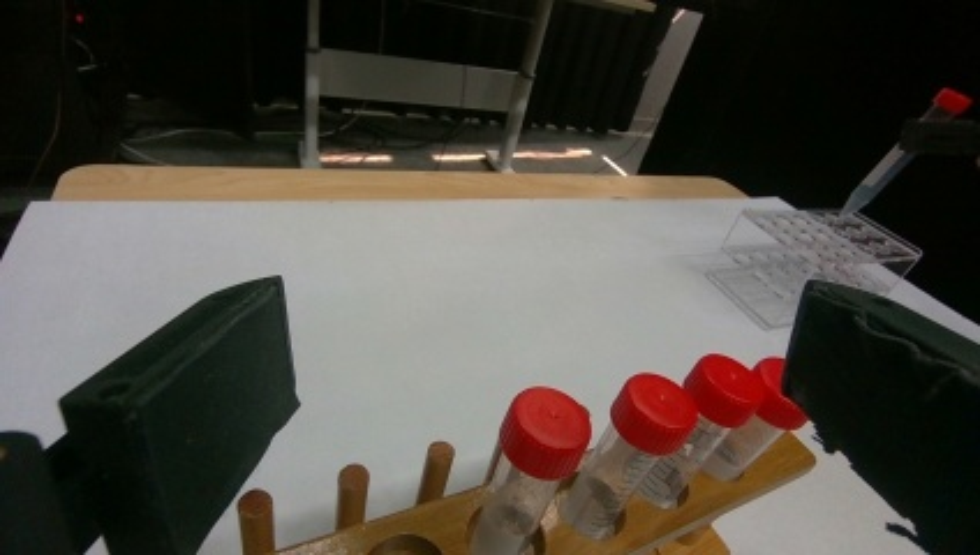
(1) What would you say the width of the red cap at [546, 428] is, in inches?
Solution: 0.8 inches
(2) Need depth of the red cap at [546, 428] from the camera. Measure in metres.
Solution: 0.118 metres
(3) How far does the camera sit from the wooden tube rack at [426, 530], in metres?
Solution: 0.140 metres
